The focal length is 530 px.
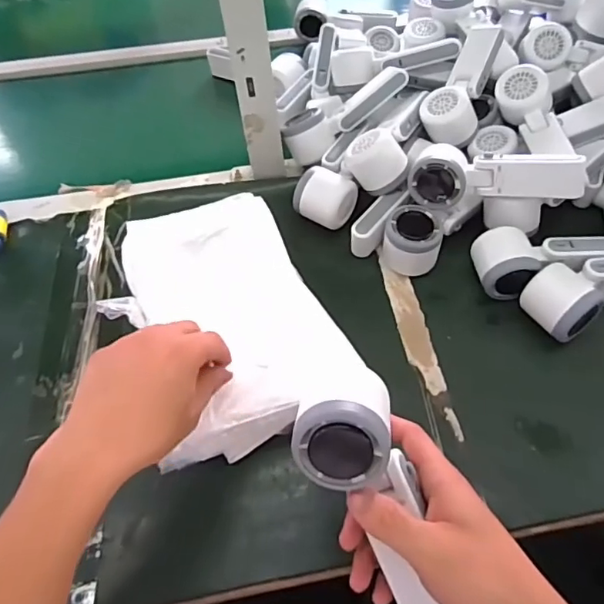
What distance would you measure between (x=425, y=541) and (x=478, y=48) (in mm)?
530

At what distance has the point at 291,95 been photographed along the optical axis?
68.9 centimetres

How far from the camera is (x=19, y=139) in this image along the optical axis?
244.4 centimetres

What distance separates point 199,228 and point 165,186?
0.503ft

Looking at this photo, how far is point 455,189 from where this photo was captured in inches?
20.29

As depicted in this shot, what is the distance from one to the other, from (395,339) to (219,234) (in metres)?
0.20

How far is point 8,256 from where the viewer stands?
606mm

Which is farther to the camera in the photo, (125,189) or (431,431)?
(125,189)

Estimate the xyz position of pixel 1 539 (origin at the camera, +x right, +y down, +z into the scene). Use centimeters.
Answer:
(-16.2, 12.4, 32.1)

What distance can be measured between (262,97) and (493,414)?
38.4 centimetres

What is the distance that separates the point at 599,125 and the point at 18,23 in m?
1.91

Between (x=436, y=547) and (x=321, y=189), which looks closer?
(x=436, y=547)

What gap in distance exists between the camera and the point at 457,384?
49.0 centimetres

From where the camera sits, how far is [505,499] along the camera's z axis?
1.479 ft

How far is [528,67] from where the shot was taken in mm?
552

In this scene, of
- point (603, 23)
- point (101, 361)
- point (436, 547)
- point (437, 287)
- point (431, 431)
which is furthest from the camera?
point (603, 23)

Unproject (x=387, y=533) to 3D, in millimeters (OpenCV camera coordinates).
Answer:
(51, 129, 330)

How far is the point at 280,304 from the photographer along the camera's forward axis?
1.658 ft

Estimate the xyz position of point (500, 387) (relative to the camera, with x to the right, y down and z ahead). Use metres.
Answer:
(0.180, 0.073, 0.485)

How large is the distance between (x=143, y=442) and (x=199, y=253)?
223 mm

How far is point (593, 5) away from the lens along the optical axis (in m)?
0.60

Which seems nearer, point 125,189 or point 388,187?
point 388,187

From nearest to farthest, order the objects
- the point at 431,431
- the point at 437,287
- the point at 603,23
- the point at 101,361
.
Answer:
the point at 101,361 < the point at 431,431 < the point at 437,287 < the point at 603,23
